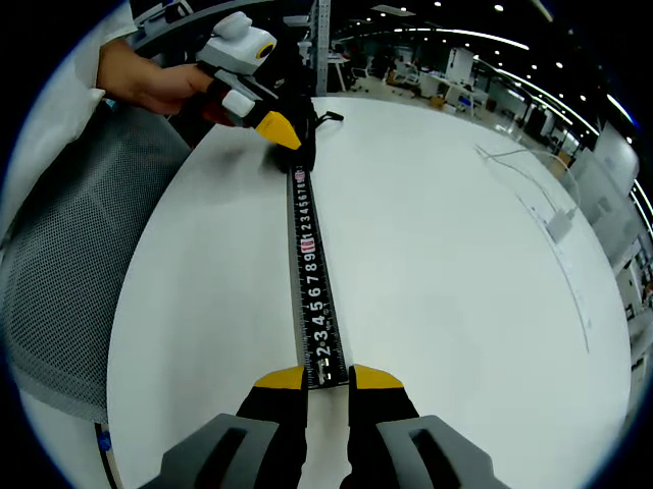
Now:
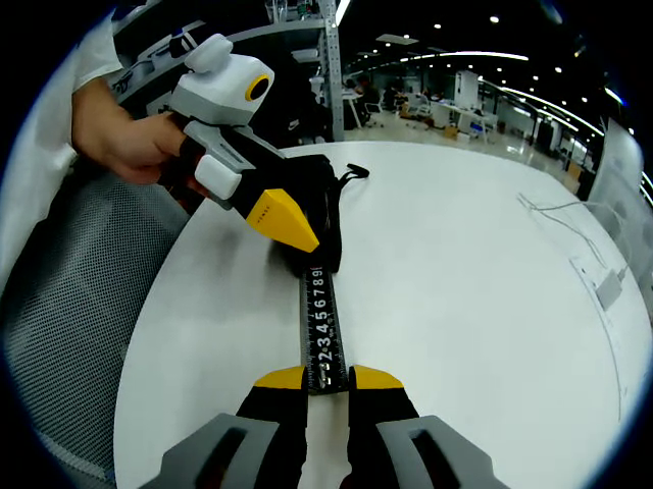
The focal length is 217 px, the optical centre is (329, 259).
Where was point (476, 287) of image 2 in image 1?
[418, 188]
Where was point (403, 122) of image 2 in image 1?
[389, 89]
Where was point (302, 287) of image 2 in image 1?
[288, 177]
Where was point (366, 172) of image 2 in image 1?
[341, 117]
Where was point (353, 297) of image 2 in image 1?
[323, 184]
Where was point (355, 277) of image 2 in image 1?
[326, 173]
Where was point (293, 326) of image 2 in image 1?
[280, 200]
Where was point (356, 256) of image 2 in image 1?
[327, 163]
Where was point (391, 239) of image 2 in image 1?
[354, 156]
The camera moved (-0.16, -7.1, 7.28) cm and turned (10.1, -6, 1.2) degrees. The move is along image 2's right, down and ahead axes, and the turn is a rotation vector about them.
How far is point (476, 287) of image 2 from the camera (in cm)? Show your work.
Same point in image 1: (418, 188)
Lens distortion: too large to triangulate
Depth: about 15.8 cm
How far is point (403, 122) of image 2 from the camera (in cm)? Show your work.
Same point in image 1: (389, 89)
Lens distortion: too large to triangulate
Depth: about 346.0 cm
